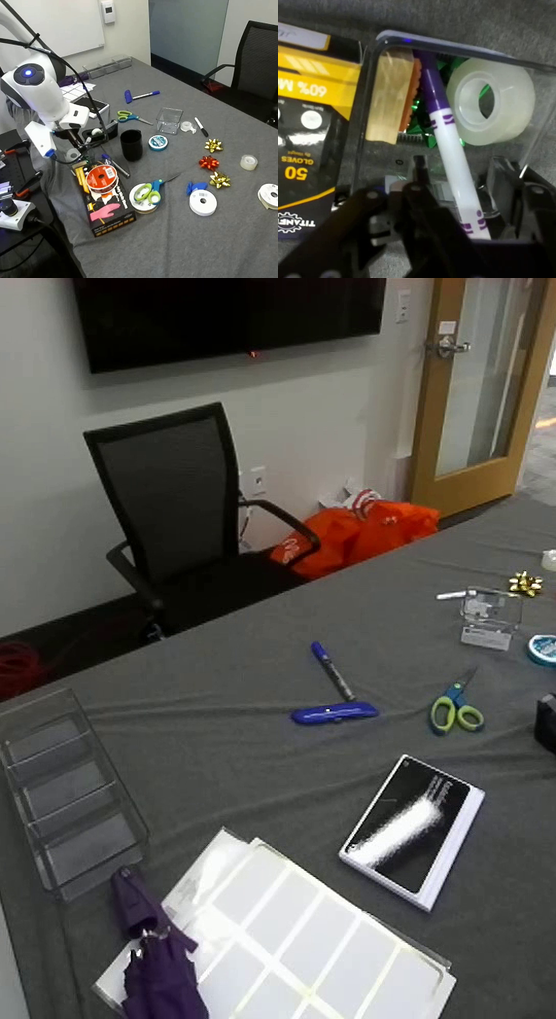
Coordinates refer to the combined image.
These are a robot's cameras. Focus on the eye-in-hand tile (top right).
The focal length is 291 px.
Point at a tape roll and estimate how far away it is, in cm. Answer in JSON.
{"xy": [493, 100], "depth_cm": 17.8}
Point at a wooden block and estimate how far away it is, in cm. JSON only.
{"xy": [389, 94], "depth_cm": 16.3}
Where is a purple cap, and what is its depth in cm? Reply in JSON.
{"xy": [433, 87], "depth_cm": 18.3}
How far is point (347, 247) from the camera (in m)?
0.092
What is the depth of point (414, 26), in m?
0.195
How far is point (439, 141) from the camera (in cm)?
18.2
